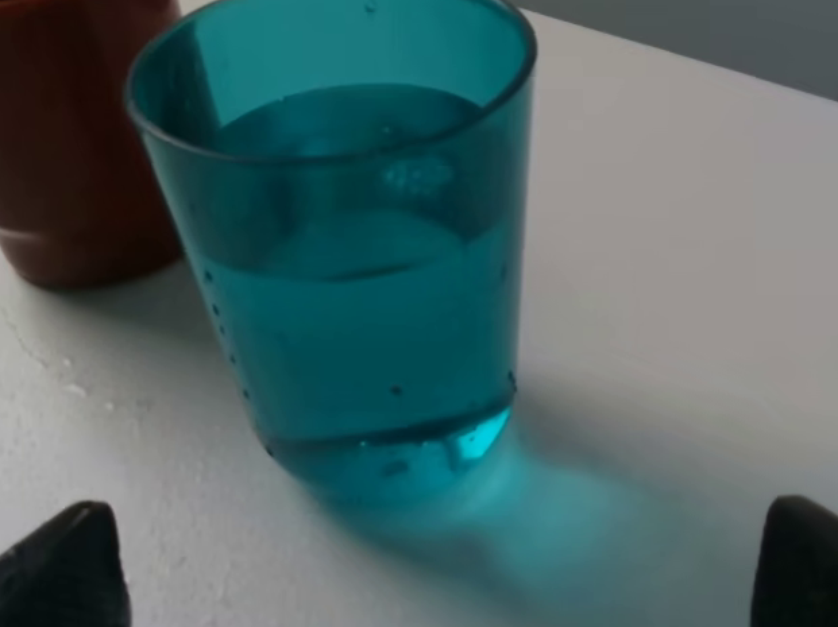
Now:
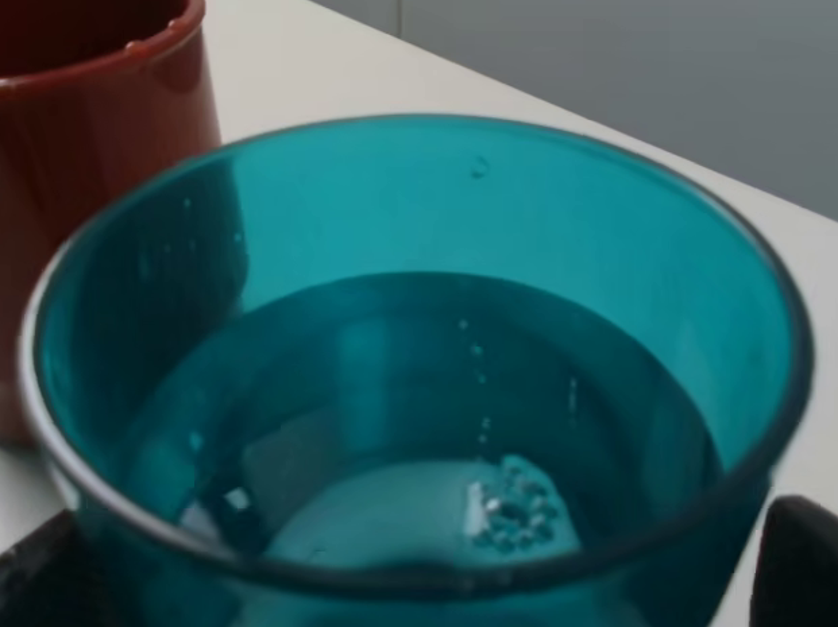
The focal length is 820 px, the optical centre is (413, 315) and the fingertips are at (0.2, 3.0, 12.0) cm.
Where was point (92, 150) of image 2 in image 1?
[93, 44]
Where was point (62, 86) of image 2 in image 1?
out of view
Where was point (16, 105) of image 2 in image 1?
[35, 11]
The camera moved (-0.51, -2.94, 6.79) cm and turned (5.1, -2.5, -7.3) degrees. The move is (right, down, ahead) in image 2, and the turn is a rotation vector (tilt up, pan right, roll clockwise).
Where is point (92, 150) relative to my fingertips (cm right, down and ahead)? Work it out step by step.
In image 1: (93, 44)
Lens distortion: small
With the camera's turn undone = (93, 44) rotated by (-5.1, 2.5, 7.3) degrees = (172, 92)
Parallax in x = 172 - 92 = 80 px
Pixels from centre = 172 - 413 = -241 px
Depth = (focal length × move right - pixels from centre × move ahead) / parallax = (820 × (-0.51) - (-241) × 6.79) / 80 = (-418.2 - (-1636.39)) / 80 = 1218.19 / 80 = 15.2 cm
Right of the camera = (x - centre x) × depth / focal length = (92 - 413) × 15.2 / 820 = -6.0 cm
Down from the camera = (y - centre y) × depth / focal length = (150 - 315) × 15.2 / 820 = -3.1 cm
Offset = (right, down, depth) - fingertips = (-6.0, -3.1, 15.2) - (0.2, 3.0, 12.0) = (-6.2, -6.1, 3.2) cm
Between the fingers? no
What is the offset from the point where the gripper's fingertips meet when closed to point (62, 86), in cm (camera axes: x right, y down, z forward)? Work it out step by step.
In image 1: out of view, so can't triangulate
Estimated depth ≈ 14.3 cm
Right of the camera ≈ -6.0 cm
Down from the camera ≈ -3.9 cm
Offset = (right, down, depth) - fingertips = (-6.0, -3.9, 14.3) - (0.2, 3.0, 12.0) = (-6.2, -6.9, 2.3) cm
Between the fingers? no
